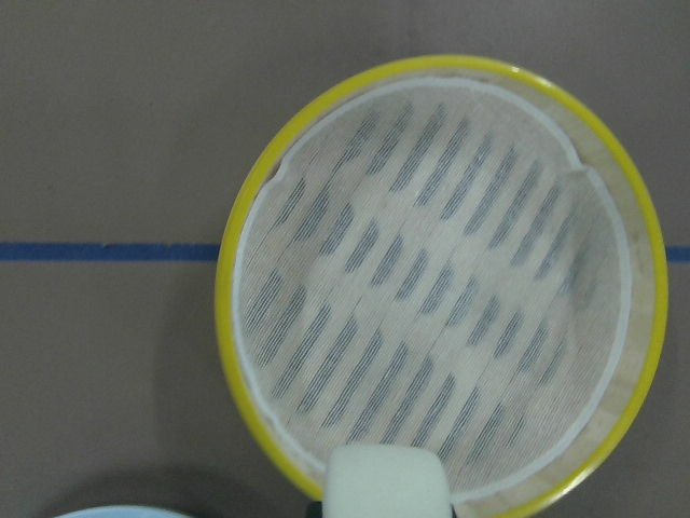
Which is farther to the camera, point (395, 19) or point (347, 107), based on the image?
point (395, 19)

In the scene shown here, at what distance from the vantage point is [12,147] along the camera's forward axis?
271 mm

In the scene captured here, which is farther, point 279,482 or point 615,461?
point 615,461

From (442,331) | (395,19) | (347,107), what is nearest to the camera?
(347,107)

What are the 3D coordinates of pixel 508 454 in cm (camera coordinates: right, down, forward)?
(9.0, 10.6, 27.6)

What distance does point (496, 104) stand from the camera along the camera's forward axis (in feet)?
0.879

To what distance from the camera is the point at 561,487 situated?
0.850 feet

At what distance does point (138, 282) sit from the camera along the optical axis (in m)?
0.278

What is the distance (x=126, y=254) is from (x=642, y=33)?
0.345 m

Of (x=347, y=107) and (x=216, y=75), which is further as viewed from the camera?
(x=216, y=75)

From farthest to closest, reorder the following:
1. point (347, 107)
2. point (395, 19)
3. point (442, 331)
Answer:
point (395, 19) > point (442, 331) > point (347, 107)

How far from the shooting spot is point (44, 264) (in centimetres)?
27.2

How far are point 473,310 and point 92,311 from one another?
21.0 cm

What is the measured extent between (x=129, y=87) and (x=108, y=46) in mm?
25

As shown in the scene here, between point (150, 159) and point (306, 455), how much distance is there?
0.182 m

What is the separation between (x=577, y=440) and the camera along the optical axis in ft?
0.892

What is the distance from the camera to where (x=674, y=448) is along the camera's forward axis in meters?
0.317

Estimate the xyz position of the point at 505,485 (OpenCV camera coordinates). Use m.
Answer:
(0.087, 0.121, 0.272)

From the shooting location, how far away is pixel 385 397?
27.1 cm

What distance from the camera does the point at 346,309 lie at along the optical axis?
26.6 cm

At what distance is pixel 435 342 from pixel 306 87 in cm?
16.3

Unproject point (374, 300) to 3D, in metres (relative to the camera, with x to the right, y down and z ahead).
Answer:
(0.016, 0.021, 0.269)

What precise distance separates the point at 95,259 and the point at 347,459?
20.6 centimetres
